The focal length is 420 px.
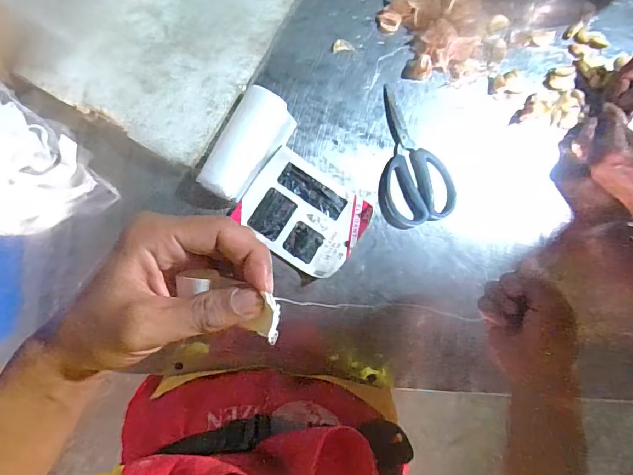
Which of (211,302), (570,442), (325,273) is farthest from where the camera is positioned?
(325,273)

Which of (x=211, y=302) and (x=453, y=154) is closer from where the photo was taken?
(x=211, y=302)

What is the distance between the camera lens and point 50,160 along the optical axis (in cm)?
51.3

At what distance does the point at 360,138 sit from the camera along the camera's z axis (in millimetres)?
554

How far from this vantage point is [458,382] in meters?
0.565

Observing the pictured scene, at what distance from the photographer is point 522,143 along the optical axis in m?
0.598

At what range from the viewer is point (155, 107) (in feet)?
1.704

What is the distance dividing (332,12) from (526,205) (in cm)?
38.2

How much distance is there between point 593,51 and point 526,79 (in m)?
0.106

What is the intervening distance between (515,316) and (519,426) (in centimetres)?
10.6

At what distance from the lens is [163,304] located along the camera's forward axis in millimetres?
215

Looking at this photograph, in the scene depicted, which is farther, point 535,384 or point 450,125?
point 450,125

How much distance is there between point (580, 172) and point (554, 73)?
14.2 centimetres

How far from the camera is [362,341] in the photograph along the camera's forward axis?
0.574 metres

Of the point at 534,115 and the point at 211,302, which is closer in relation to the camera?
the point at 211,302

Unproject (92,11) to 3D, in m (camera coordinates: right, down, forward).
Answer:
(-0.260, -0.263, 0.493)

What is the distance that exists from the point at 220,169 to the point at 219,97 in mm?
89

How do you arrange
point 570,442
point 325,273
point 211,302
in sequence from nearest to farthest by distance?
1. point 211,302
2. point 570,442
3. point 325,273

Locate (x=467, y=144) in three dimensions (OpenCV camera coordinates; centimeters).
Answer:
(21.1, -13.0, 59.4)

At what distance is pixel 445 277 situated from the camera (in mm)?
567

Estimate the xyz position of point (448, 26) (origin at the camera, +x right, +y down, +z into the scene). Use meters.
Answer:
(0.170, -0.271, 0.546)

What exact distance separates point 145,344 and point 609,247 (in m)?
0.650

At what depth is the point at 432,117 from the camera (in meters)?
0.584
